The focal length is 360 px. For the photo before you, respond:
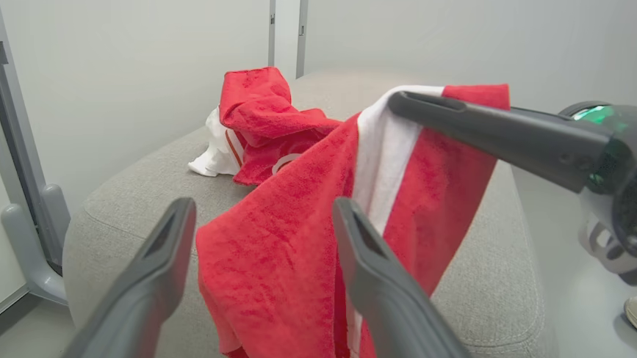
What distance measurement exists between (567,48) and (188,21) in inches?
42.98

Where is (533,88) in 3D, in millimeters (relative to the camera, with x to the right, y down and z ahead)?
(671, -284, 1196)

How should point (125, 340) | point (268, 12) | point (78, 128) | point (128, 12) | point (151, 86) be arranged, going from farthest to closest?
1. point (268, 12)
2. point (151, 86)
3. point (128, 12)
4. point (78, 128)
5. point (125, 340)

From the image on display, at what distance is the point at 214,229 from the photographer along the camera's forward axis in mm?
186

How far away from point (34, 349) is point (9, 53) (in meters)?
0.516

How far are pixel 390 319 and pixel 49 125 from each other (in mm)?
738

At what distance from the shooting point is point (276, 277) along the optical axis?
17.3 centimetres

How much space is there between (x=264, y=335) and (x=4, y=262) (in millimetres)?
652

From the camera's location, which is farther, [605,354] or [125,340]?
[605,354]

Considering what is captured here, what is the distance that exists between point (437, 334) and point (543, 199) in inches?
52.58

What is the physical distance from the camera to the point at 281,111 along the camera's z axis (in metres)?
0.383

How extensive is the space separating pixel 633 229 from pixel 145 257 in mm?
158

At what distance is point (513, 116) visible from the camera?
0.485 ft

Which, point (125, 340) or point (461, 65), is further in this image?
point (461, 65)

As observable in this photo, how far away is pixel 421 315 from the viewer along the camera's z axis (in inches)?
2.70

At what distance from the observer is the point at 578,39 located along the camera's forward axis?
1107mm

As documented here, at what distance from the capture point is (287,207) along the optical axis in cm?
17.6

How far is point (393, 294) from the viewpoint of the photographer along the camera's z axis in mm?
73

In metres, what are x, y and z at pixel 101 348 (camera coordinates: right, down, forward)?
(-0.038, 0.030, 0.059)

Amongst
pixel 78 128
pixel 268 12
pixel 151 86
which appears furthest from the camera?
pixel 268 12

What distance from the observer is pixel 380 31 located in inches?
48.06

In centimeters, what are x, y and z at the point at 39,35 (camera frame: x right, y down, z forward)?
(-46.7, -24.3, 54.4)
